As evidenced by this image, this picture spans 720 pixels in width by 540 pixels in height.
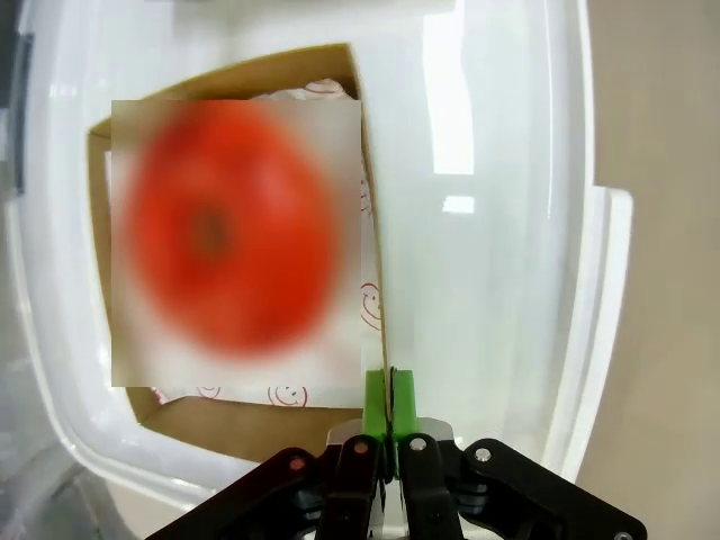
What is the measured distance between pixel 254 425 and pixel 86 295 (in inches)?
5.13

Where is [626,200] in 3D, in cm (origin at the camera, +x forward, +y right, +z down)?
(12.1, 9.4, -2.7)

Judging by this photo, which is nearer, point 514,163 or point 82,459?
point 514,163

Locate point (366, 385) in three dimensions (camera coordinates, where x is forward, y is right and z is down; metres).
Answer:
(0.131, 0.002, 0.036)

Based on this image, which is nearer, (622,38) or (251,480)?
(251,480)

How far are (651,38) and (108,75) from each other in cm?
26.6

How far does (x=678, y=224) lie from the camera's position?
0.463ft

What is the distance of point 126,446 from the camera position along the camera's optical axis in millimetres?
216

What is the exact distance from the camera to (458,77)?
143 mm

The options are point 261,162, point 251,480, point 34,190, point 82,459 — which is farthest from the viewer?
point 82,459

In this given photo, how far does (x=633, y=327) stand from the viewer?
6.08 inches

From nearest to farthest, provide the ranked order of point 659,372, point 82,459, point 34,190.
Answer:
point 659,372
point 34,190
point 82,459

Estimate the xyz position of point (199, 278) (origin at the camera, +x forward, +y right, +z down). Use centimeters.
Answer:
(13.5, -5.6, 0.1)

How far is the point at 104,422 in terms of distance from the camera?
218 millimetres

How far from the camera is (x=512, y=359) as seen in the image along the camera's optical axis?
160 mm

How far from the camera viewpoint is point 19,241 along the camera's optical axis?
0.574 ft

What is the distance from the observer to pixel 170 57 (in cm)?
16.0

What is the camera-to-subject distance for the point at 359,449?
9.9cm

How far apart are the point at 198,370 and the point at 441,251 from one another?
0.104m

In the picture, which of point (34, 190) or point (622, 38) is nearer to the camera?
point (622, 38)

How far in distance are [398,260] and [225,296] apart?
6.8cm

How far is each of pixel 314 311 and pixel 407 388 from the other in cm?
4.0
